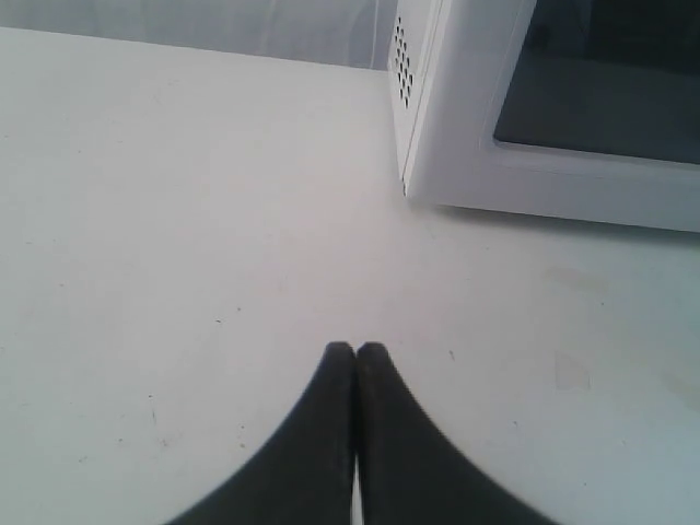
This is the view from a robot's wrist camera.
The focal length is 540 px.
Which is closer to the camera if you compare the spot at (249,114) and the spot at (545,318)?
The spot at (545,318)
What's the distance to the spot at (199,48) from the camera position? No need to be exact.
73 cm
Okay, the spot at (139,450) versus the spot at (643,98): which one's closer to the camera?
The spot at (139,450)
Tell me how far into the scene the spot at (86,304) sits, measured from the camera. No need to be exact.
31 cm
